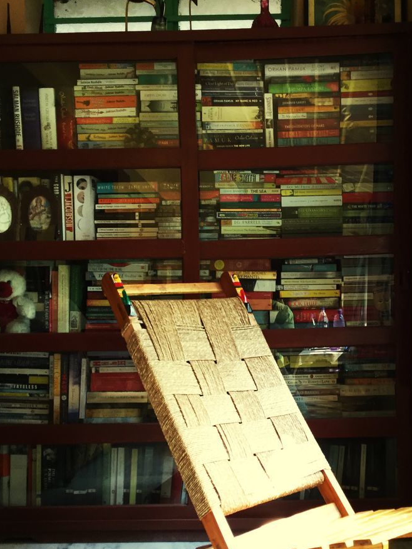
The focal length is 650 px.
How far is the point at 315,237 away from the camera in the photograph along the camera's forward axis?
7.41 ft

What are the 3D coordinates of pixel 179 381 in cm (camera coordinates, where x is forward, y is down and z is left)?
(173, 29, 7)

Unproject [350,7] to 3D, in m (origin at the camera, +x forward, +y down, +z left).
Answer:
(2.42, -0.99, -0.54)

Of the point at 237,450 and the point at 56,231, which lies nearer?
the point at 237,450

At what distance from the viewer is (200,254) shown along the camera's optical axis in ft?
7.42

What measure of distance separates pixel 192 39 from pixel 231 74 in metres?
0.17

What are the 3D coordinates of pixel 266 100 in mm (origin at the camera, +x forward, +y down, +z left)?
(2302, -610, -213)

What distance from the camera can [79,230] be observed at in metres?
2.32

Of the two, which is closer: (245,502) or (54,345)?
(245,502)

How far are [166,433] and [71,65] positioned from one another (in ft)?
4.49

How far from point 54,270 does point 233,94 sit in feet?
2.91

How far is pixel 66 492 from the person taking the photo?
233cm

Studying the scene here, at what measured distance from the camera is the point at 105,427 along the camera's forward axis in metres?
2.27

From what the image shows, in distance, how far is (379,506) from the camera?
7.33 ft

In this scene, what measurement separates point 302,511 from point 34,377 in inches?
42.3

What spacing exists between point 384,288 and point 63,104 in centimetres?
130

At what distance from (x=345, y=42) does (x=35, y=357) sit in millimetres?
1539

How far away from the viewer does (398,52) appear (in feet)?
7.24

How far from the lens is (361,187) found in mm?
2281

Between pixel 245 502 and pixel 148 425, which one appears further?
pixel 148 425

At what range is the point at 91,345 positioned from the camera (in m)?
2.28
